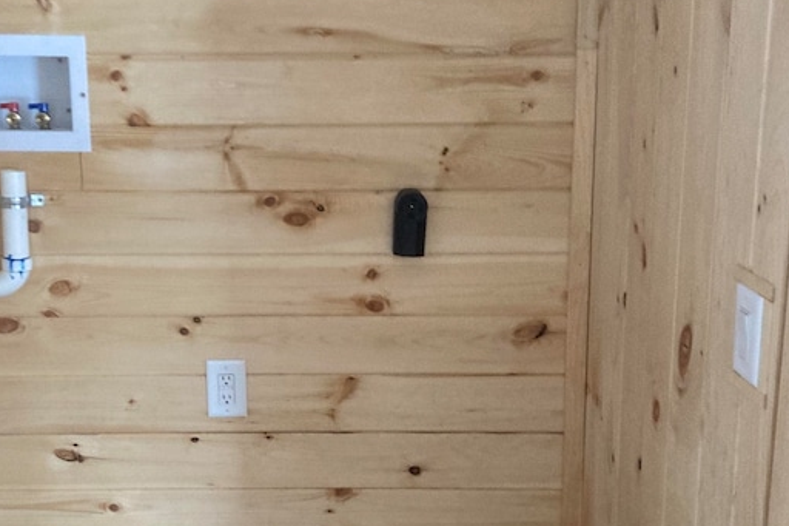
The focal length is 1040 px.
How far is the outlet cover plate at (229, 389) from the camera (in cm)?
214.8
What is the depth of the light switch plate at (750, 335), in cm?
134.4
